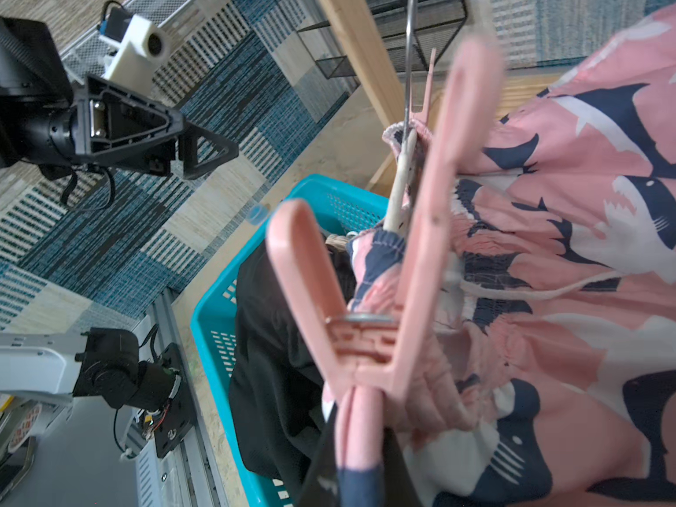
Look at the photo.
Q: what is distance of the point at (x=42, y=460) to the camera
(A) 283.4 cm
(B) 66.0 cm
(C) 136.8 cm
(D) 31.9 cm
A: B
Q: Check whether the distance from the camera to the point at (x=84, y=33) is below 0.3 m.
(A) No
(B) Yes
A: A
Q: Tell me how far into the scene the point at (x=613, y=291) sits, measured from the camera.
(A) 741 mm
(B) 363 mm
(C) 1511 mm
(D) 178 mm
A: D
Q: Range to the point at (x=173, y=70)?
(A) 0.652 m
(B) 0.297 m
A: A
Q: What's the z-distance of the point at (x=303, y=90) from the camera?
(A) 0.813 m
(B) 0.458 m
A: A
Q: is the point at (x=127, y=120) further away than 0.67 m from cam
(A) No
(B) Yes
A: A
